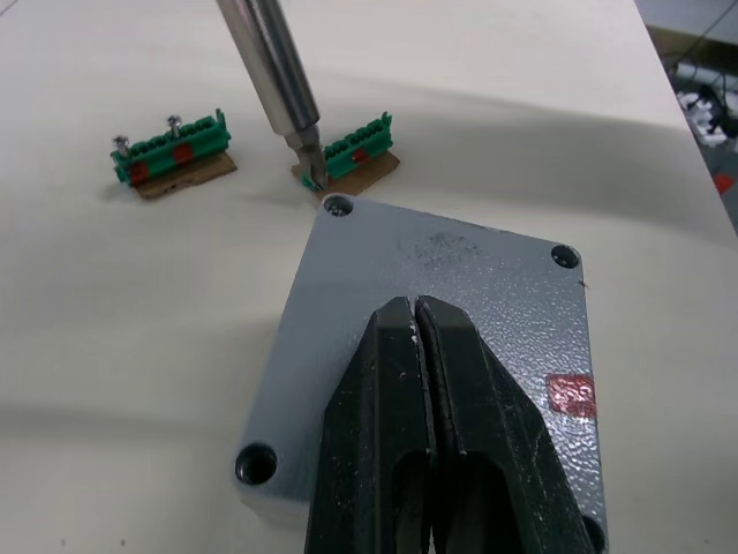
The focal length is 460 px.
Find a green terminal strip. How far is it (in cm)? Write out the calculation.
Pixel: (155, 156)
Endpoints: (117, 171), (226, 128)
Apparent size = √((226 - 117)² + (171 - 128)²) = 117 px
Real size ≈ 4.8 cm
Depth = focal length × real size / apparent size = 460 × 4.8 / 117 = 18.9 cm
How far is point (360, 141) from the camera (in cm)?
19.9
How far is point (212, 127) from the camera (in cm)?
19.4
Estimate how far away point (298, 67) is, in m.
0.110
